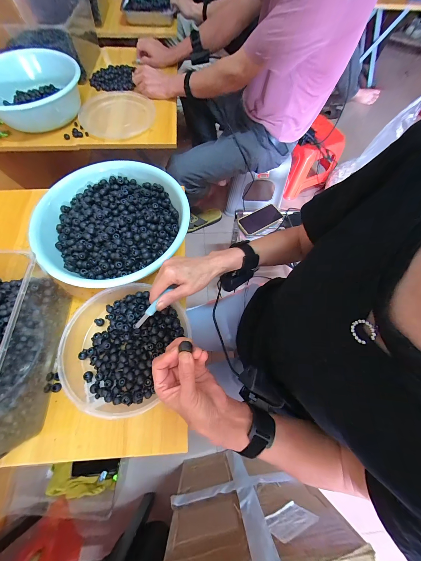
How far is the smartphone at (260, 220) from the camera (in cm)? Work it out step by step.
Opposite edges: (239, 229), (279, 212)
True span parallel to the image plane ≈ 16.1 cm
Span in pixels = √((279 − 239)² + (229 − 212)²) = 43 px
Focal length ≈ 210 px
Distance = focal length × true span ÷ span in pixels = 210 × 16.1 ÷ 43 = 78.6 cm
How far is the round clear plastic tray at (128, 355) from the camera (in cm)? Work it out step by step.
Opposite edges: (125, 285), (124, 418)
True span parallel to the image plane ≈ 25.0 cm
Span in pixels = √((125 − 124)² + (418 − 285)²) = 133 px
Distance = focal length × true span ÷ span in pixels = 210 × 25.0 ÷ 133 = 39.5 cm
